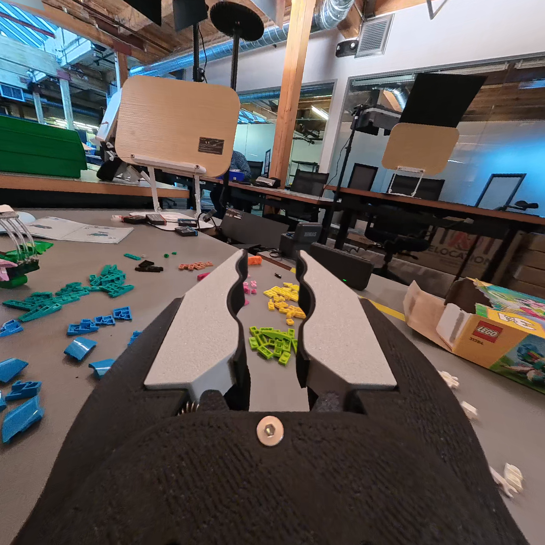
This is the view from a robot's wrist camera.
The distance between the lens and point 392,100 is 134.6 in.
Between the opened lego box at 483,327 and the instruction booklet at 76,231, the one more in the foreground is the opened lego box.
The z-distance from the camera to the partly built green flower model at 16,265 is 9.8 in.
